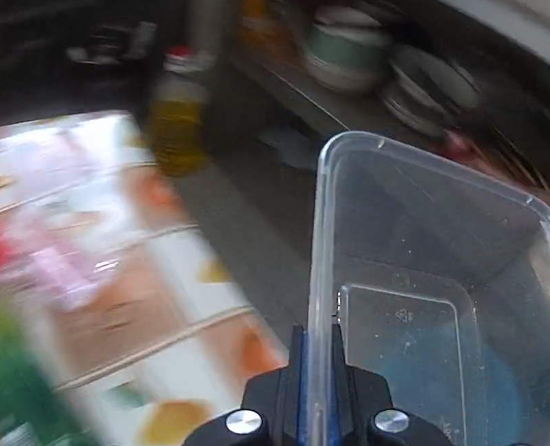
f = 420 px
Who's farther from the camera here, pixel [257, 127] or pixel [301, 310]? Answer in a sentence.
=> My answer is pixel [257, 127].
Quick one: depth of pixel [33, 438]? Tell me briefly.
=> 0.175 m.
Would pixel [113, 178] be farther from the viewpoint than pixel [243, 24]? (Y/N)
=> N.
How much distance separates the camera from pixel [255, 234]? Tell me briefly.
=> Around 1.071 m.
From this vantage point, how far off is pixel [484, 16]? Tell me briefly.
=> About 0.437 m.
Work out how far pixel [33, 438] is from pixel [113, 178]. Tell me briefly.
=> About 0.291 m, straight-line.
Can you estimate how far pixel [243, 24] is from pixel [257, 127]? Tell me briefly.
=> Looks like 0.382 m.
